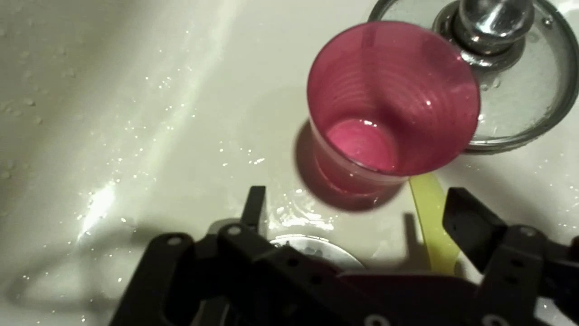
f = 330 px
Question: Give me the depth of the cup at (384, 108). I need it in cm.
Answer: 21.2 centimetres

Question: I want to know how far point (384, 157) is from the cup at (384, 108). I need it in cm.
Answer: 3.2 centimetres

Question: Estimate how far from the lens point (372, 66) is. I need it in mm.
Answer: 180 millimetres

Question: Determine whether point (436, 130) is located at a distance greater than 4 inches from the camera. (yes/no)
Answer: yes

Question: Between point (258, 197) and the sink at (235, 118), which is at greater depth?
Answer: the sink at (235, 118)

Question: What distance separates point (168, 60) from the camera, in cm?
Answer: 23.9 centimetres

